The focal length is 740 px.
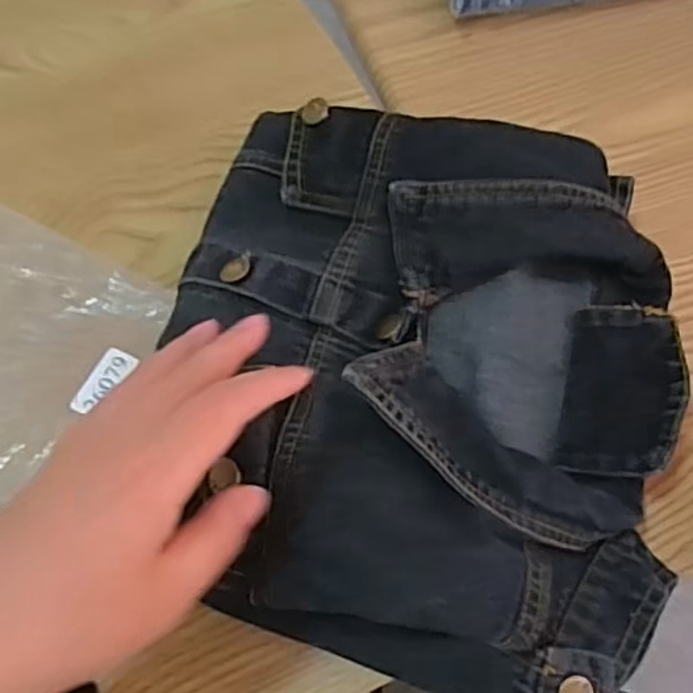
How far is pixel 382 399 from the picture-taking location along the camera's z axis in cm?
33.1

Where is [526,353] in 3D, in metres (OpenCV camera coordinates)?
(0.091, 0.005, 0.362)

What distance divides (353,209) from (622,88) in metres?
0.244

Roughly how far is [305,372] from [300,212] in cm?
15.0

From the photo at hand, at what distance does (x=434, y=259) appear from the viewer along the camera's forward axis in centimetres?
37.6

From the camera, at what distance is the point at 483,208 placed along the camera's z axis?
0.374 m

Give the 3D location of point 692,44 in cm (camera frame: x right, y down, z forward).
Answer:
(25.0, -21.5, 52.7)

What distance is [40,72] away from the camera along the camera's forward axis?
0.527 m

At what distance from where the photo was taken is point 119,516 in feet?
0.754

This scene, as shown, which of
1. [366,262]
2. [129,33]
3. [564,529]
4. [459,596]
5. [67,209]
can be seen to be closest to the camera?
[459,596]

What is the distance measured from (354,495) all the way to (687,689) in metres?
0.995

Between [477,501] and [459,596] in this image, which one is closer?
[459,596]

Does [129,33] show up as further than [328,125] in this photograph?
Yes

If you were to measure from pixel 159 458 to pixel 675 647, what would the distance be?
1.091m

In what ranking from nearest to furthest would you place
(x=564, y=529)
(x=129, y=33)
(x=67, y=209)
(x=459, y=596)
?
(x=459, y=596) < (x=564, y=529) < (x=67, y=209) < (x=129, y=33)

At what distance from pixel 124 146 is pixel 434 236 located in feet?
0.762

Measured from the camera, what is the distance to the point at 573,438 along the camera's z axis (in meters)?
0.354

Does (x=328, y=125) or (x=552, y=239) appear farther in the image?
(x=328, y=125)

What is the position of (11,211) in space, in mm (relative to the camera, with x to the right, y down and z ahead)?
(-202, -80, 471)

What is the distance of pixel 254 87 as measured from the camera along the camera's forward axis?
516 mm

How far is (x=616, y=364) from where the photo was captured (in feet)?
1.150

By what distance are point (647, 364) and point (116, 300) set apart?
0.295m

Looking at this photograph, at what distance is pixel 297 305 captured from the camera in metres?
0.385
